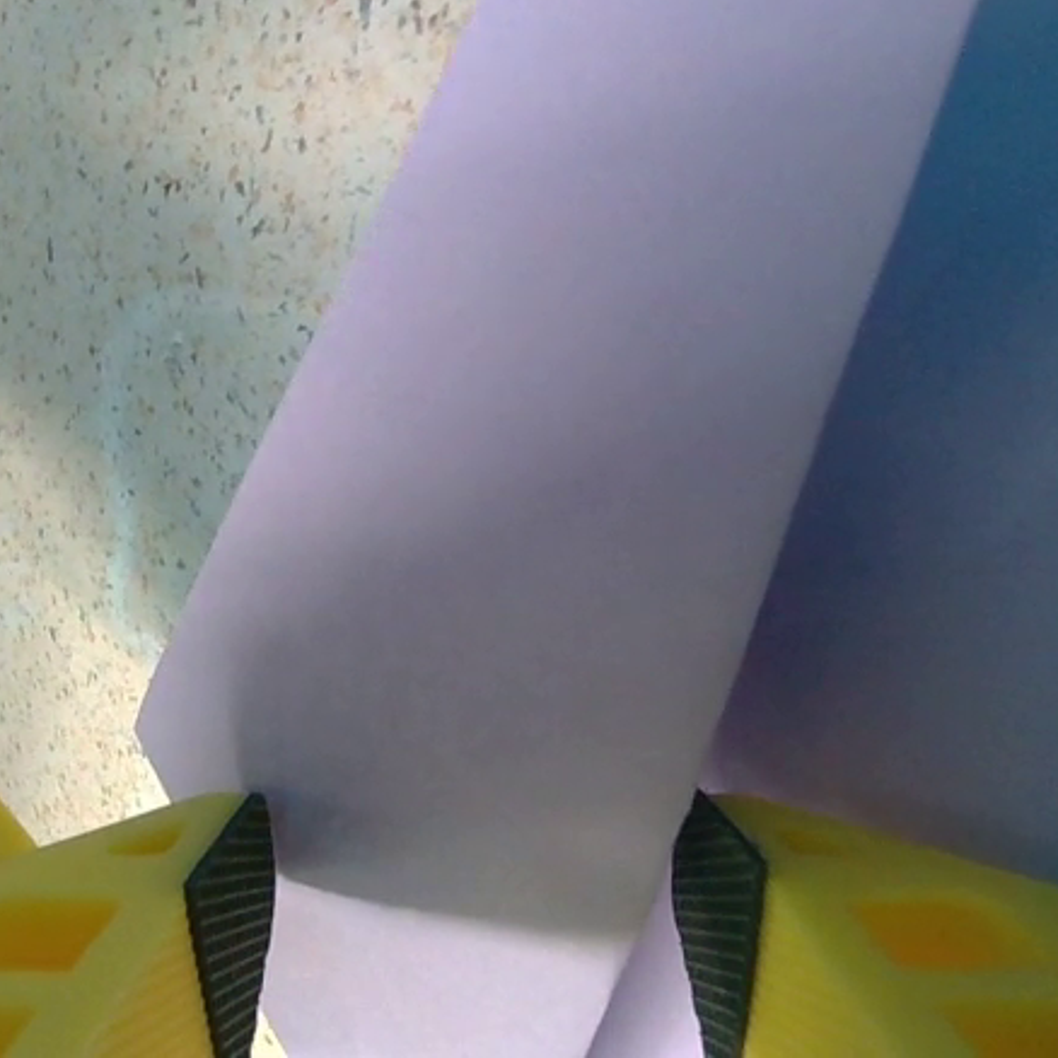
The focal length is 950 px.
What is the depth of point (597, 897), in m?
0.087
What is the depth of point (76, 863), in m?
0.074
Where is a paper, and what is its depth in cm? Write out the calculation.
Position in the image: (464, 624)
Opposite edges: (307, 355), (784, 527)
Span in pixels = √((784 - 307)² + (527 - 355)²) = 507 px
Actual span ≈ 4.3 cm
Distance from the camera = focal length × actual span / span in pixels = 950 × 4.3 / 507 = 8.1 cm
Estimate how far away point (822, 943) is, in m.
0.062
